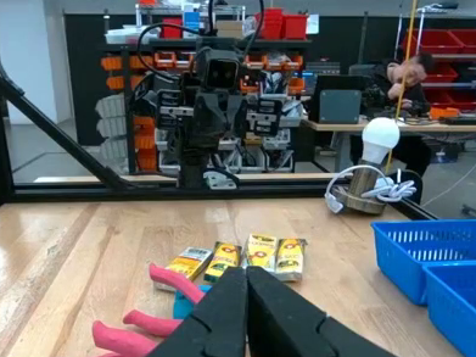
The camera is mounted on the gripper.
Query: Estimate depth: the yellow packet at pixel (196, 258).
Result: about 49.5cm
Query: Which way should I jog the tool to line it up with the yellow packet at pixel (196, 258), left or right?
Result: left
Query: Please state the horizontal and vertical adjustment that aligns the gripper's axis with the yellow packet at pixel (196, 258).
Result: left 2.2cm; down 16.9cm
